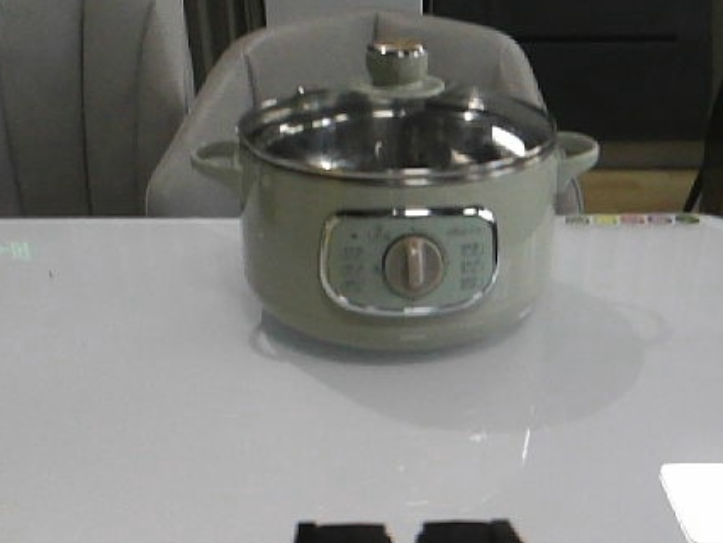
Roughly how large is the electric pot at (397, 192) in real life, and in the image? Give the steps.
True size: about 25.7 cm
Edges: (238, 124), (543, 284)
Apparent size = sqrt((543 - 238)^2 + (284 - 124)^2) = 344 px
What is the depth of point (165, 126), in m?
1.35
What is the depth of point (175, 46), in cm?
134.2
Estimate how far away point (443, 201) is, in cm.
54.1
